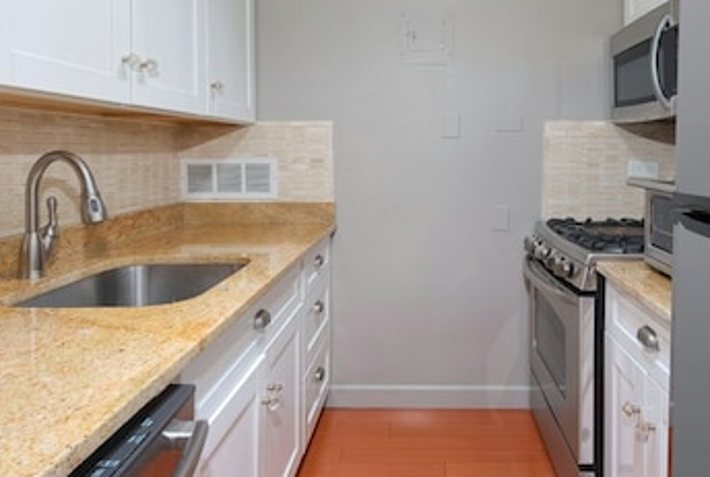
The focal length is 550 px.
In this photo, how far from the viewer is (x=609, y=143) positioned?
98.4 inches

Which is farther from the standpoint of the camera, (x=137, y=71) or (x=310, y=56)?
(x=310, y=56)

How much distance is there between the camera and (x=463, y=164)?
259cm

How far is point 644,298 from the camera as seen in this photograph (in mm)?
1323

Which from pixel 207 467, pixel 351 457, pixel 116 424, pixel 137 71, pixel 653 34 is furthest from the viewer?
pixel 351 457

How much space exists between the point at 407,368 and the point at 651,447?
145 cm

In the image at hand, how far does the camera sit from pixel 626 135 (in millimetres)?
2499

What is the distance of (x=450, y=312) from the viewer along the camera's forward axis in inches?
105

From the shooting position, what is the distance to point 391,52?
2569 millimetres

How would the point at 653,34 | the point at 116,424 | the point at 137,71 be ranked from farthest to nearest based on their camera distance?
the point at 653,34 > the point at 137,71 > the point at 116,424

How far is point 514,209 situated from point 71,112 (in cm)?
185

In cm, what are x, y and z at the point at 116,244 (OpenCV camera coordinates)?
(-84, 2, 207)

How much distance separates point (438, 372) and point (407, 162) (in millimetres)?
1031

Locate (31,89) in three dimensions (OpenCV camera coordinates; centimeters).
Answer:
(-61, -29, 111)

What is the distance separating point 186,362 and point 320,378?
160 cm

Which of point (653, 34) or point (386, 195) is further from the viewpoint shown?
point (386, 195)

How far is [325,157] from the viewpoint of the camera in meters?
2.64

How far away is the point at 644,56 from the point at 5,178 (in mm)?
2134

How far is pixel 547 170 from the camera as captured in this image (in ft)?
8.33

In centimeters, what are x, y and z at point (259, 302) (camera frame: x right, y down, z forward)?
(-23, 15, 140)

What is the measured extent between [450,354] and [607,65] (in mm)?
1560

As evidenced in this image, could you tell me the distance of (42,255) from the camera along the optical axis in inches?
60.2
